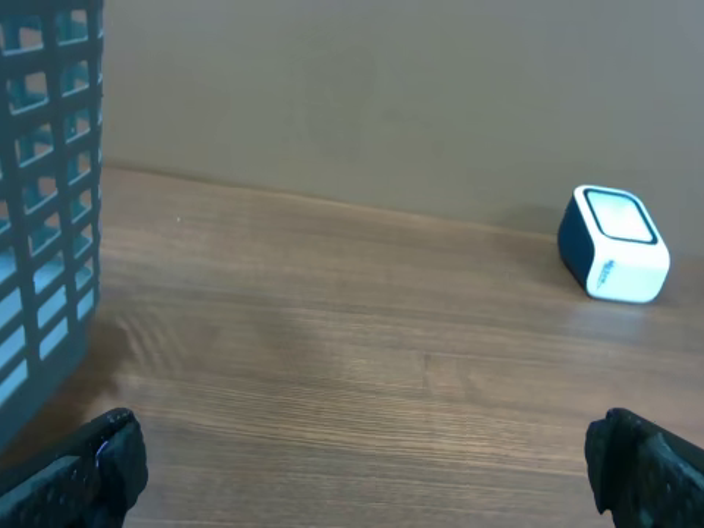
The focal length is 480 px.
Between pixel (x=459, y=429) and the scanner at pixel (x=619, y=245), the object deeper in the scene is the scanner at pixel (x=619, y=245).
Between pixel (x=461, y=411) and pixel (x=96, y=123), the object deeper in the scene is pixel (x=461, y=411).
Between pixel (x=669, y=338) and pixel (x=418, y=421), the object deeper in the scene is pixel (x=669, y=338).
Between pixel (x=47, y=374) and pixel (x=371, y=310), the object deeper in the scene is pixel (x=371, y=310).
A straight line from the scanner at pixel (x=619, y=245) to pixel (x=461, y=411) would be 28 centimetres long.
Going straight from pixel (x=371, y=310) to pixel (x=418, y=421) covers 13 centimetres.
